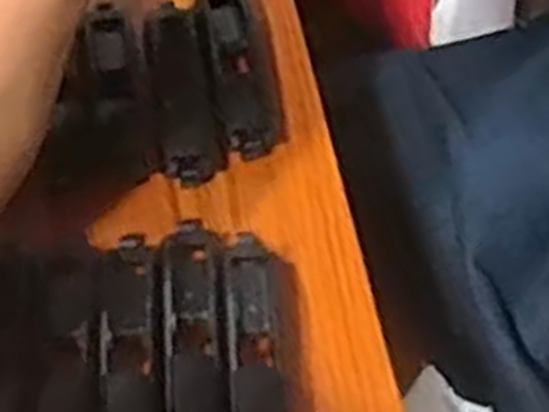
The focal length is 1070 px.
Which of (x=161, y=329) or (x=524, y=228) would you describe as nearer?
(x=161, y=329)

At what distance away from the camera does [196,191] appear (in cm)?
34.7

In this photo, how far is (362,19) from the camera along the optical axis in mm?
643

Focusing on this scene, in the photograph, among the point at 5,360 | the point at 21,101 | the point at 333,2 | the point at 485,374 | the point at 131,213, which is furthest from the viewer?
the point at 333,2

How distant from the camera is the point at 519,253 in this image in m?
0.44

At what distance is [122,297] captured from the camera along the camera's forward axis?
1.060 feet

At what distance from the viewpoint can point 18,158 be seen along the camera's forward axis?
0.25m

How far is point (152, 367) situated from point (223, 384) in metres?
0.02

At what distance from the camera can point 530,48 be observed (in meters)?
0.51

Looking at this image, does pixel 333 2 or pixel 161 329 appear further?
pixel 333 2

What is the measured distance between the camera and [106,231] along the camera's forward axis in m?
0.34

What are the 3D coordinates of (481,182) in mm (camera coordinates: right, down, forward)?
(86, -10, 449)

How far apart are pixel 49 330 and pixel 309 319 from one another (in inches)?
3.14

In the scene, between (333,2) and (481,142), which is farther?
(333,2)

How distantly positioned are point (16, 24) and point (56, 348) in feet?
0.35

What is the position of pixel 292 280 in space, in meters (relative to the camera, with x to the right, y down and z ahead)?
(0.006, 0.023, 0.338)

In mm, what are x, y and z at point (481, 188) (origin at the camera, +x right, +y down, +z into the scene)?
(85, -7, 447)

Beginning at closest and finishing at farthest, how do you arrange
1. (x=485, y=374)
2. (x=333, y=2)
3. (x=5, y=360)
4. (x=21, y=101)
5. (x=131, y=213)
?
(x=21, y=101) → (x=5, y=360) → (x=131, y=213) → (x=485, y=374) → (x=333, y=2)

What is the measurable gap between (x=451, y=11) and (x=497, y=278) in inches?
7.77

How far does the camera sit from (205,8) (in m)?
0.37

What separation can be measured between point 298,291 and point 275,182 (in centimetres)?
3.9

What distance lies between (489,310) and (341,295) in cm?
11.3

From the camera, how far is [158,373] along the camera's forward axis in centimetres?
30.3
